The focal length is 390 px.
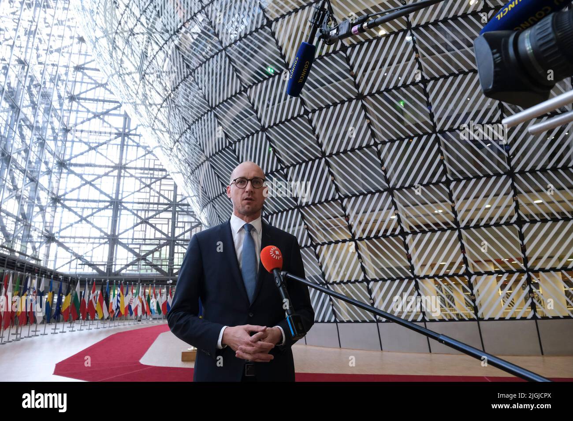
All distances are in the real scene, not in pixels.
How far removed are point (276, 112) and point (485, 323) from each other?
10.6 meters

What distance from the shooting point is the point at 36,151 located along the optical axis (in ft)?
107

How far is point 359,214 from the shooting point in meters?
14.9

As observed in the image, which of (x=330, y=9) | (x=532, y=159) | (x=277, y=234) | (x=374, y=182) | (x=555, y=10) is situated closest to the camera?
(x=555, y=10)

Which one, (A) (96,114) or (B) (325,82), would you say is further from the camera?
(A) (96,114)

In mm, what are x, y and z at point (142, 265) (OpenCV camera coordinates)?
(-16665, 6335, 44562)

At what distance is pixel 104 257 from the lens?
43.5 metres

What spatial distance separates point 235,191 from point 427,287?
12.9 meters

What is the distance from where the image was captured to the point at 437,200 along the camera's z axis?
1355cm

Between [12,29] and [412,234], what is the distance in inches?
1096

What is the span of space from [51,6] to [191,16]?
88.8 ft

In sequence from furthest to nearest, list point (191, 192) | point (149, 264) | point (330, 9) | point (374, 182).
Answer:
point (149, 264), point (191, 192), point (374, 182), point (330, 9)

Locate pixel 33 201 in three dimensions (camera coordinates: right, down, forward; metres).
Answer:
(-20.58, -0.73, 31.38)

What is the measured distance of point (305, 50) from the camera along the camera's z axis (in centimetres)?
423

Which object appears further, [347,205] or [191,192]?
[191,192]

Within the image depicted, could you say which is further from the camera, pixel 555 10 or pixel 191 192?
pixel 191 192

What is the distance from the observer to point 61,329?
26156 mm

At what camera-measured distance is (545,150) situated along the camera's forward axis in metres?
12.1

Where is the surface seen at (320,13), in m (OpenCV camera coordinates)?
(0.38, -2.20, 4.30)

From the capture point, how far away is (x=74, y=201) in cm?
4397

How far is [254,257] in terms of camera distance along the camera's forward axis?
2.47 metres

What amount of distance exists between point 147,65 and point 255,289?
19.0 m

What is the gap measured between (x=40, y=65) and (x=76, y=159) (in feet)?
51.0
